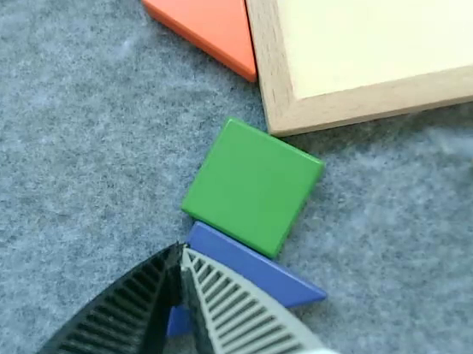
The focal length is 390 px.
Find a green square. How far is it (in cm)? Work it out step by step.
Pixel: (255, 180)
Edges: (226, 234), (277, 139)
Apparent size = √((277 − 226)² + (234 − 139)²) = 108 px
True size ≈ 3.5 cm
Depth = focal length × true size ÷ apparent size = 390 × 3.5 ÷ 108 = 12.6 cm
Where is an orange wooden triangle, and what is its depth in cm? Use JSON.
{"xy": [211, 19], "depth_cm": 13.1}
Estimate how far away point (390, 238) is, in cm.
12.8
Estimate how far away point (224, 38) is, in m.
0.130
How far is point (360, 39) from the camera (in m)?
0.131
